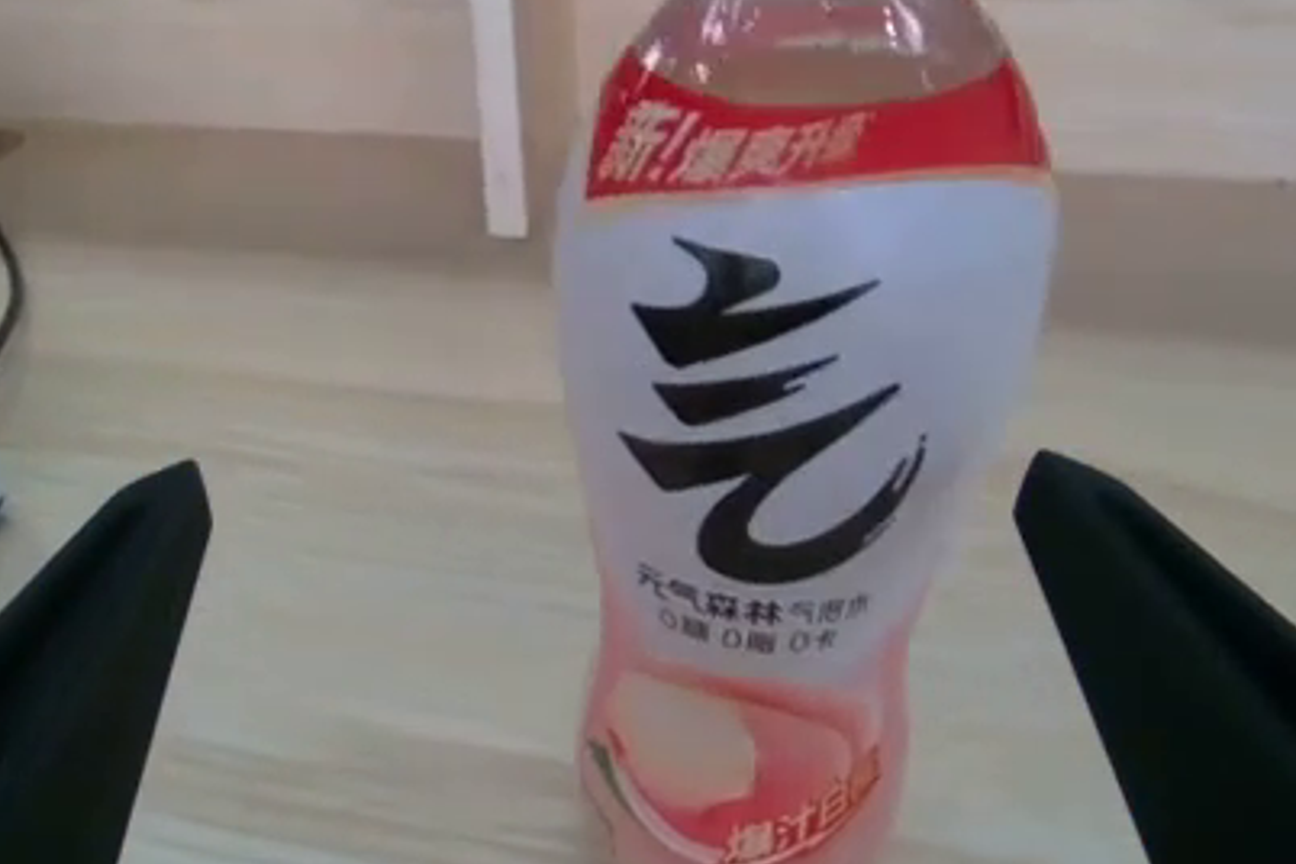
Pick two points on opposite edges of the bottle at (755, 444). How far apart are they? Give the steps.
Actual size ≈ 5.3 cm
Edge pixels: (578, 444), (991, 444)
Size in pixels = 991 − 578 = 413 px
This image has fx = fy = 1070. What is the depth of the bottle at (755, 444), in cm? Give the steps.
Distance from the camera = focal length × actual size ÷ size in pixels = 1070 × 5.3 ÷ 413 = 13.7 cm
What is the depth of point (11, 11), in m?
0.579
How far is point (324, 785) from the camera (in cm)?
26.7
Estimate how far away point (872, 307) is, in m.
0.113
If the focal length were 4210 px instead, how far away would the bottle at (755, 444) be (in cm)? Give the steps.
Distance from the camera = focal length × actual size ÷ size in pixels = 4210 × 5.3 ÷ 413 = 54.0 cm
